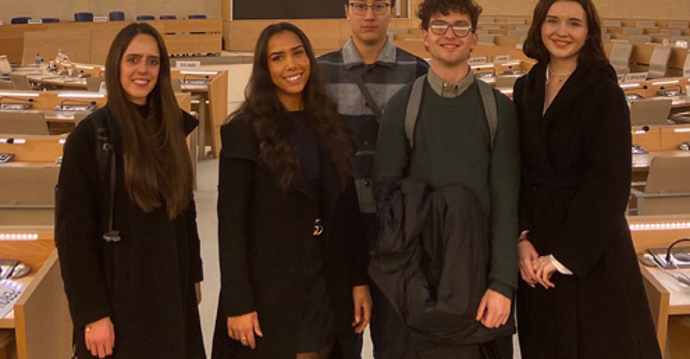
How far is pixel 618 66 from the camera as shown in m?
12.6

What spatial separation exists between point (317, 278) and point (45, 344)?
971mm

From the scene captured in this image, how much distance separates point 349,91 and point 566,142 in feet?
2.57

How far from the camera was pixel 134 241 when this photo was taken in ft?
6.97

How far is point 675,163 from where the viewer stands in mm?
4522

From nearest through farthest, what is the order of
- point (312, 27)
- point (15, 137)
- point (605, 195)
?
point (605, 195), point (15, 137), point (312, 27)

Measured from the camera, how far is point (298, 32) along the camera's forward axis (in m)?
2.18

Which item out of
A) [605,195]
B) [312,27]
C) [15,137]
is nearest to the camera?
[605,195]

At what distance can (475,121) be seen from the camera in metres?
2.11

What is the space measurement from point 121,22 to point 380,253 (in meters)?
15.6

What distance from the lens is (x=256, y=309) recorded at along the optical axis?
7.08 feet

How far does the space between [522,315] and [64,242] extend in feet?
4.11

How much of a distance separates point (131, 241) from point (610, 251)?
1.26m

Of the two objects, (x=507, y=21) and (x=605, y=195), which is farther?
(x=507, y=21)

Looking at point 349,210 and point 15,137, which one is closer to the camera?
point 349,210

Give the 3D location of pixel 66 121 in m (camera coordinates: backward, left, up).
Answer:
(-6.82, 2.37, 0.49)

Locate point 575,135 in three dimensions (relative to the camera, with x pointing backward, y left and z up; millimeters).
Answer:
(-2060, -593, 113)

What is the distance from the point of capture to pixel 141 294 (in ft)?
7.01

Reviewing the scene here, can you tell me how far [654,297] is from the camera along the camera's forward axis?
8.23ft

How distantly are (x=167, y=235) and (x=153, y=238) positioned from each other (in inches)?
1.6

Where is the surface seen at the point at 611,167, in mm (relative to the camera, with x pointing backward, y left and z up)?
(-2020, -673, 30)

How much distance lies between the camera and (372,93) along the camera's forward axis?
102 inches

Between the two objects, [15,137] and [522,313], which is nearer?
[522,313]
